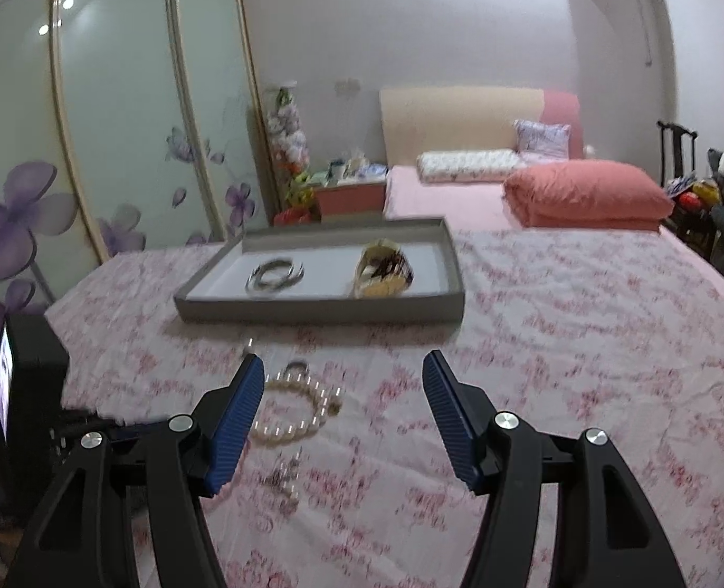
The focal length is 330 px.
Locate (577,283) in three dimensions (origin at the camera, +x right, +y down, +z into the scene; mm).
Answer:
(255, -8, 325)

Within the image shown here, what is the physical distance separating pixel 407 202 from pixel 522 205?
1.832 feet

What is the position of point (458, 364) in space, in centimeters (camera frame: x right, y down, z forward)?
(8.0, 5.9, 25.9)

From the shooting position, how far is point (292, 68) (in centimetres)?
185.2

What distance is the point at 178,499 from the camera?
0.159 ft

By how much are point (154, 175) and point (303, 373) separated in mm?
1353

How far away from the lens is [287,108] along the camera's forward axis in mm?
1856

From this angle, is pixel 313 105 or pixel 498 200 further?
pixel 313 105

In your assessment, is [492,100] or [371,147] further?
[371,147]

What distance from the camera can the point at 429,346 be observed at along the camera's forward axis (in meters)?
0.28

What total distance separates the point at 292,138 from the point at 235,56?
0.74m

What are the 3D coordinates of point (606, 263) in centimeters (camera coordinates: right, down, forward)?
(33.4, -3.6, 35.2)

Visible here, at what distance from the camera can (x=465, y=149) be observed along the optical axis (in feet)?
6.45

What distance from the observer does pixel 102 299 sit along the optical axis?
434 mm

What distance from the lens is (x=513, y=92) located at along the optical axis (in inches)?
67.29

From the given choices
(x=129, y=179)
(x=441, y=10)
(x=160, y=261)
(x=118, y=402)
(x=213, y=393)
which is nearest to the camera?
(x=213, y=393)

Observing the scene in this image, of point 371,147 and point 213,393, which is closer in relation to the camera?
point 213,393

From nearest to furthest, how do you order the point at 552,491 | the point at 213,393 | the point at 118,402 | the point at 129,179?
1. the point at 213,393
2. the point at 552,491
3. the point at 118,402
4. the point at 129,179

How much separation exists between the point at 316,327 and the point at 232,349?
8.9 centimetres

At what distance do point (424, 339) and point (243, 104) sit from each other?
2179mm

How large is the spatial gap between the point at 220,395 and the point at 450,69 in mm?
2340

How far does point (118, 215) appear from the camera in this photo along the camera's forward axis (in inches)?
37.94

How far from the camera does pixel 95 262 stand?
83.2cm
